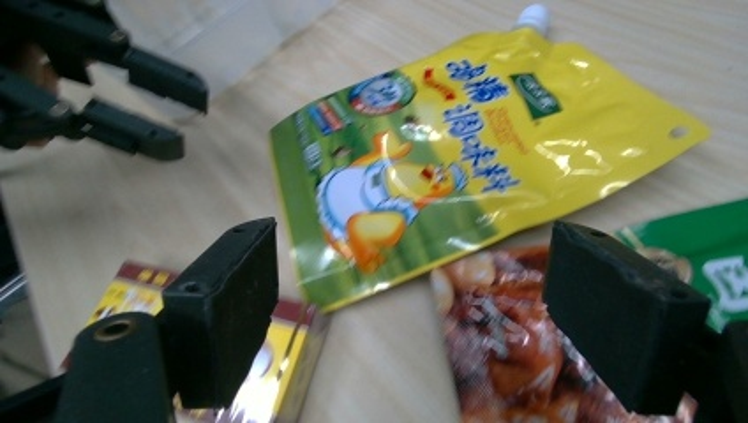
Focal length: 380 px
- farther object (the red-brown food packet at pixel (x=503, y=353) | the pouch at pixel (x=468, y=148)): pouch
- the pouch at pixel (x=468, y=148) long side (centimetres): 20
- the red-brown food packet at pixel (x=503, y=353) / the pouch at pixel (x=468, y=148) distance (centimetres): 10
